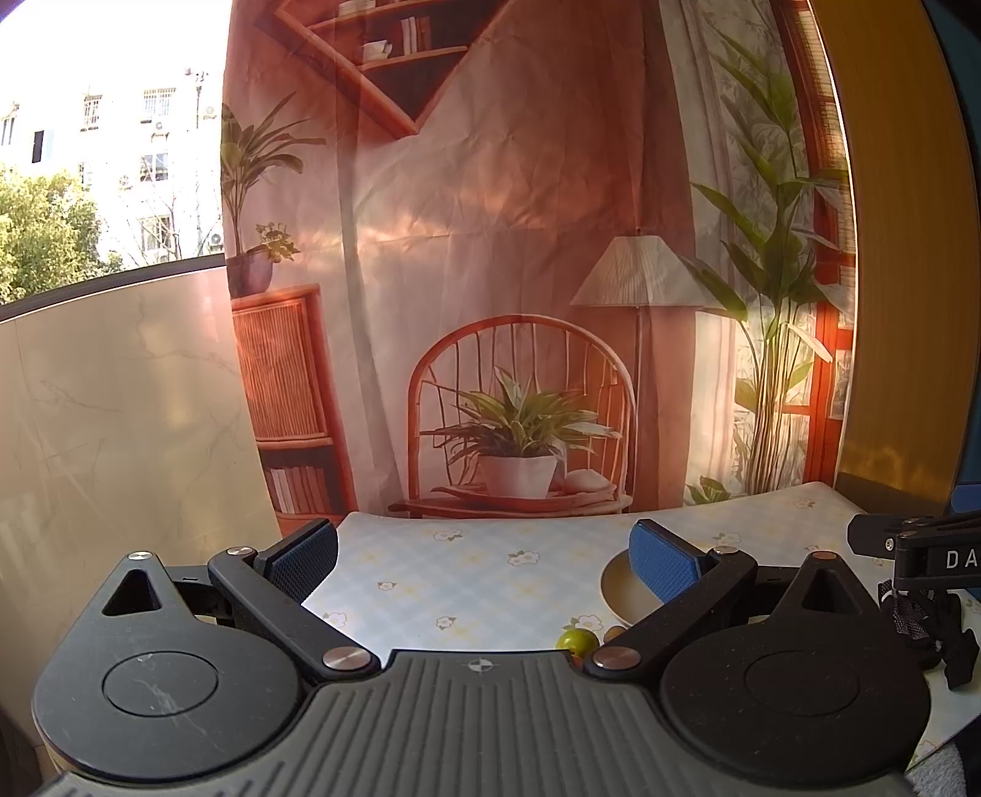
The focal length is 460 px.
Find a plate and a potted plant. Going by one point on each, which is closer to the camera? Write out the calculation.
Plate: pixel (628, 599), depth ~ 51.7 cm
Potted plant: pixel (519, 433), depth ~ 81.1 cm
Compare the depths: 51.7 < 81.1
Closer: plate
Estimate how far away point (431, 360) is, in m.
0.78
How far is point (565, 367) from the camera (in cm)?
76.8
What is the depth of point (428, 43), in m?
0.59
